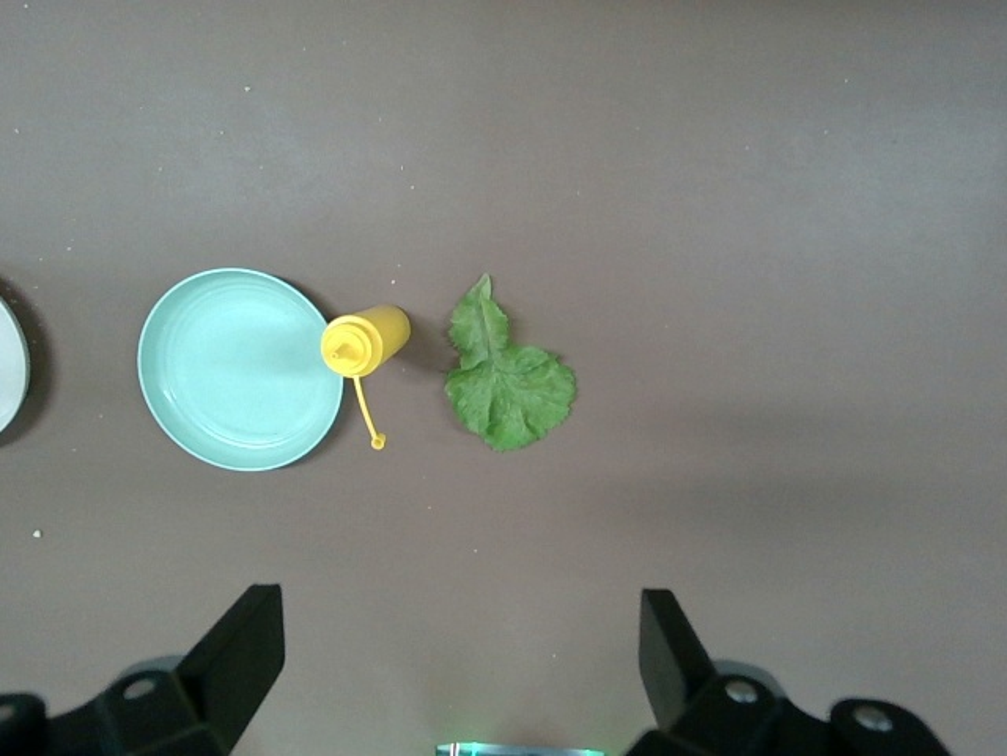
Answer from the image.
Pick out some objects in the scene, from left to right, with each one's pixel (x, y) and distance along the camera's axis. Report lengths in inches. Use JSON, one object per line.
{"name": "white round dish", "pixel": [14, 363], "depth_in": 23.3}
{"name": "turquoise plate", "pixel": [230, 364], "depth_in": 23.6}
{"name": "yellow squeeze bottle", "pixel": [354, 345], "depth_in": 17.6}
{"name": "green leaf", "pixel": [509, 394], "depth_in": 23.6}

